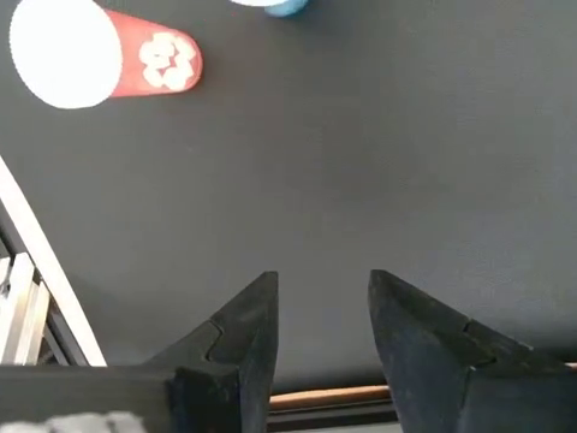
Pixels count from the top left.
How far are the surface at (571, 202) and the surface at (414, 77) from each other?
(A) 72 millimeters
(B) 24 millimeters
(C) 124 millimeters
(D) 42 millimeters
A

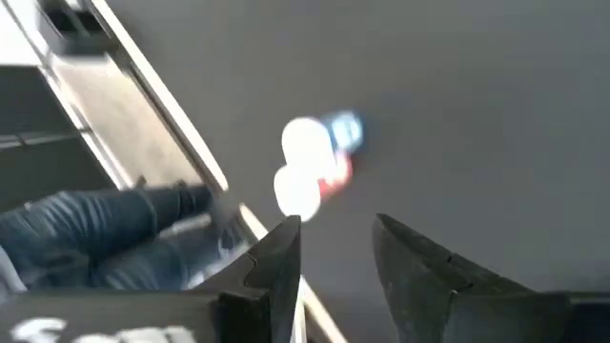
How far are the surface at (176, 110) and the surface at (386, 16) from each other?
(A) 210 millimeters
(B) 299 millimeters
A

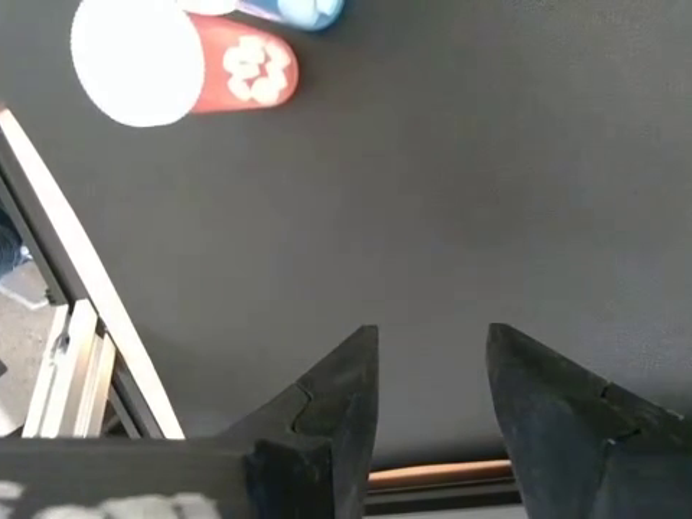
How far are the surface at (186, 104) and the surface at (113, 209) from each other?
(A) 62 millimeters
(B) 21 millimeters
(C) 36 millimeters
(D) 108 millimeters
D

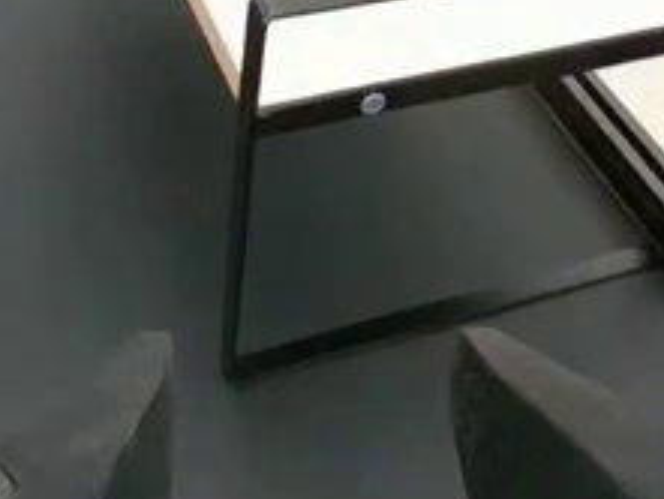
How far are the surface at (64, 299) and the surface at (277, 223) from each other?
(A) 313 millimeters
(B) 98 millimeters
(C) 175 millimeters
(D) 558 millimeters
B

